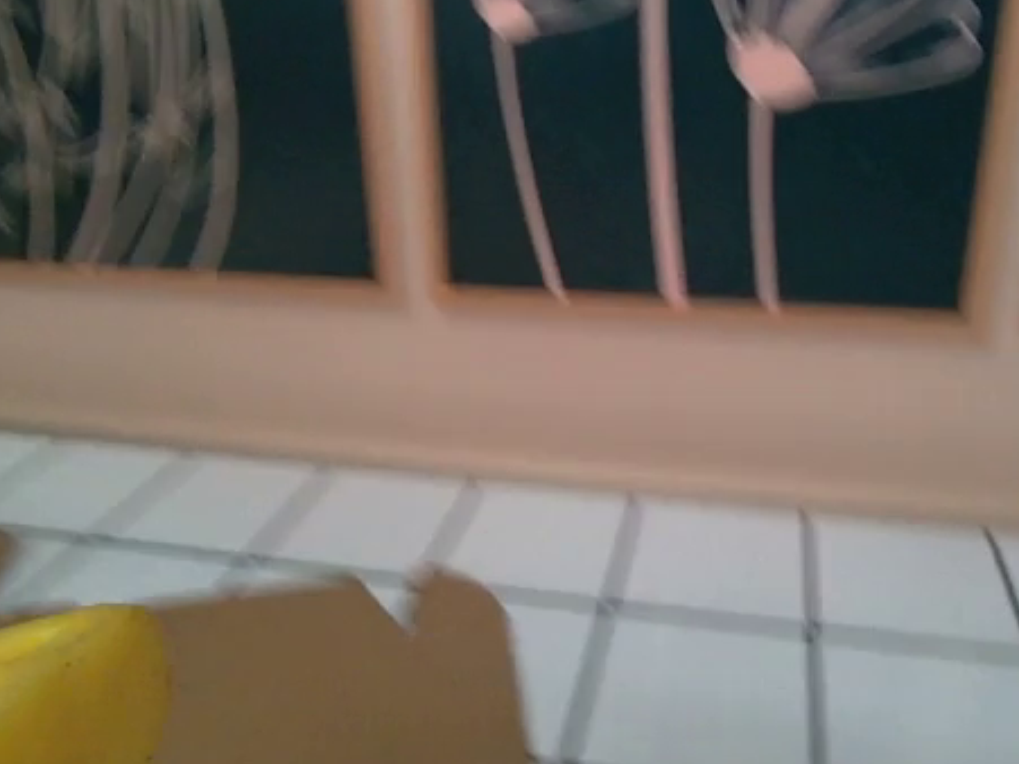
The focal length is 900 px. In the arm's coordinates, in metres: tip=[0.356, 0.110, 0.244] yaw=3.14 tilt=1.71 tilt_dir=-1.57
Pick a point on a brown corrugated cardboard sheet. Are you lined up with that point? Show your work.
Brown corrugated cardboard sheet: at (324, 726)
Where the gripper would land, going straight down: below the picture
Gap right in the picture ~ -0.117 m
Gap up in the picture ~ 0.225 m
Picture right, in the arm's axes = (cos(yaw), sin(yaw)) = (cos(3.14), sin(3.14)) = (-1.000, 0.002)
Picture up, in the arm's axes = (-sin(yaw), cos(yaw)) = (-0.002, -1.000)
Move = gap right * picture right + gap up * picture up = -0.117 * (-1.000, 0.002) + 0.225 * (-0.002, -1.000) = (0.117, -0.225) m
Target = tip + move = (0.356, 0.110) + (0.117, -0.225) = (0.473, -0.115) m
Length of the move = sqrt(0.117**2 + (-0.225)**2) = 0.254 m
Lined up (within 0.02 m)? 0.254 >= 0.02, so no
